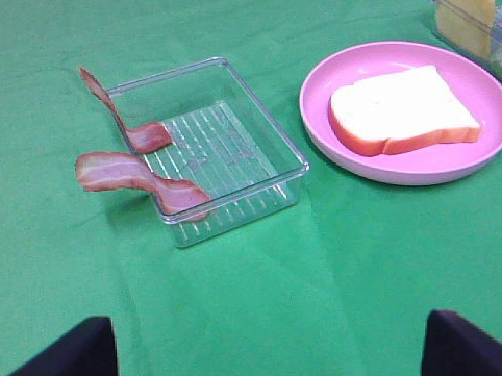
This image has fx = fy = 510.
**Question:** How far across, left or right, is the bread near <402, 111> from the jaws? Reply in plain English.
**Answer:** The lateral move that lines the hand up with the bread near <402, 111> is 14 cm right.

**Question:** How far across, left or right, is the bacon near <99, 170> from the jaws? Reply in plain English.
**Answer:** The lateral move that lines the hand up with the bacon near <99, 170> is 13 cm left.

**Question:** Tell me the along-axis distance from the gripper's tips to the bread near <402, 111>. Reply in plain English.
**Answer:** The forward offset of the bread near <402, 111> from the gripper's fingertips along the approach axis is 41 cm.

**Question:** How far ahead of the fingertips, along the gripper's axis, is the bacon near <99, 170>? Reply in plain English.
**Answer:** Moving straight along its axis, the tool tip reaches the level of the bacon near <99, 170> after 29 cm.

